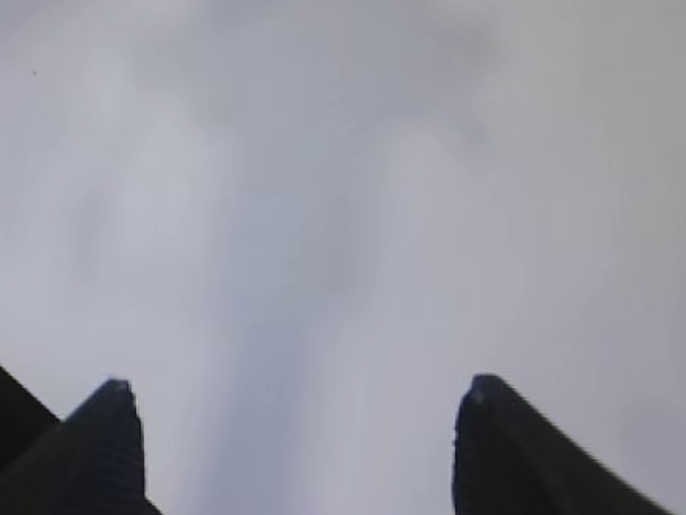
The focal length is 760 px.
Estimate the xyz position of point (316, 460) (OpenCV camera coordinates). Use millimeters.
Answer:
(-13, 97, 366)

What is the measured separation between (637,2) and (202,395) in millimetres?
286

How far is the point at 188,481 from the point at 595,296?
0.706 ft

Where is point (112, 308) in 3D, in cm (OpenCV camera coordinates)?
(-11.0, 2.4, 35.7)

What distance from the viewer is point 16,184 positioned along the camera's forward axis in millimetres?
353

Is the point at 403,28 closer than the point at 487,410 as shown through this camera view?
No

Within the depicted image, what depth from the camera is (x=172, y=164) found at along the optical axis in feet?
1.180

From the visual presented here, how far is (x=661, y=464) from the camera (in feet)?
1.249

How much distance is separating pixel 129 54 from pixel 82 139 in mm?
47

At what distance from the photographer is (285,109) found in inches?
14.37

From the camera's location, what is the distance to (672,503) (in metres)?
0.381

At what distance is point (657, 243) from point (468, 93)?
0.118 meters

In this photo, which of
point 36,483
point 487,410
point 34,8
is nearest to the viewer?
point 36,483

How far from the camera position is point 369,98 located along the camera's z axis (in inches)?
14.52

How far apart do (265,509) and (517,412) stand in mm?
284

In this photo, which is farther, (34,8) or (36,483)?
(34,8)

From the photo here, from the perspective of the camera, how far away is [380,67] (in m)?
0.370

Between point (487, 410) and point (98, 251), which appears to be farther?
point (98, 251)

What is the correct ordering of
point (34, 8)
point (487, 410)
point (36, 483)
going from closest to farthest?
point (36, 483) < point (487, 410) < point (34, 8)

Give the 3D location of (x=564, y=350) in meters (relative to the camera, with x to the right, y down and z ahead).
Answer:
(0.107, 0.045, 0.377)

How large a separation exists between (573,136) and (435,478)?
179mm

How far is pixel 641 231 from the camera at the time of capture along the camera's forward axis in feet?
1.250

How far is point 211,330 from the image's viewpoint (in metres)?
0.361
